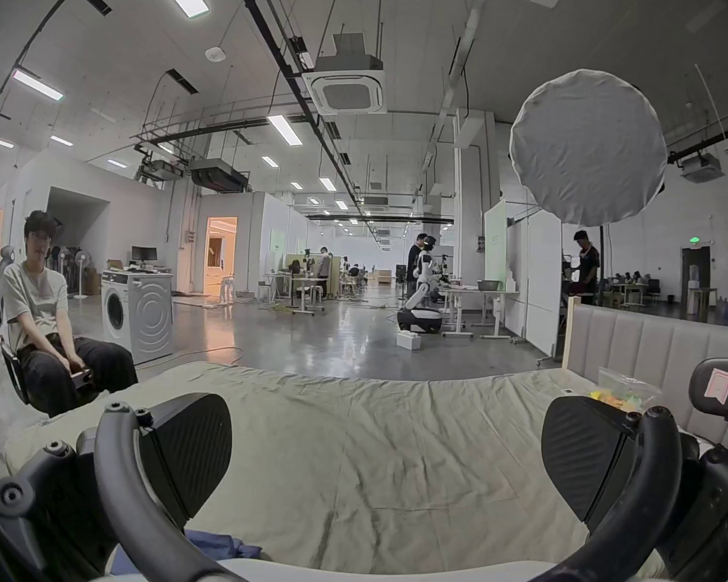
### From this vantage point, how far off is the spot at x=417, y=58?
13.3 ft

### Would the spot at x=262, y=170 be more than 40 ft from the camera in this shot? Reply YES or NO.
NO

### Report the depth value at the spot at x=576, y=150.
3.1 ft

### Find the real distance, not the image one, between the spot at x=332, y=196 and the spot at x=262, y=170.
7.4 ft

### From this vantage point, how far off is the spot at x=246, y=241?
22.6 ft

